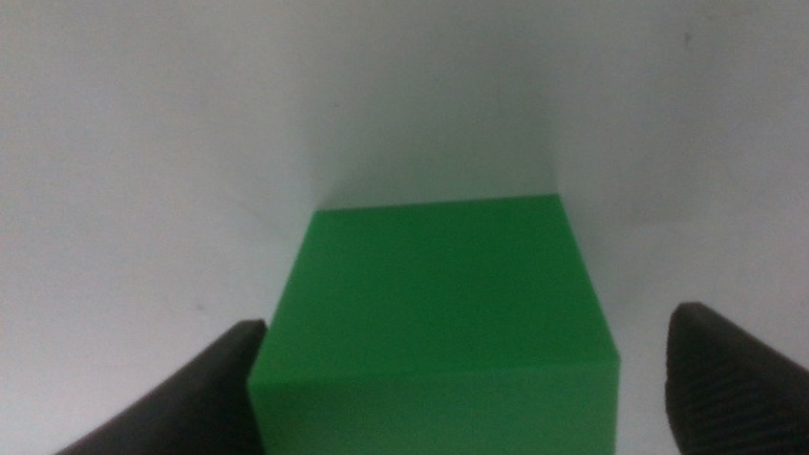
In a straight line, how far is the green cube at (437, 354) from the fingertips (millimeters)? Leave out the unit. 32
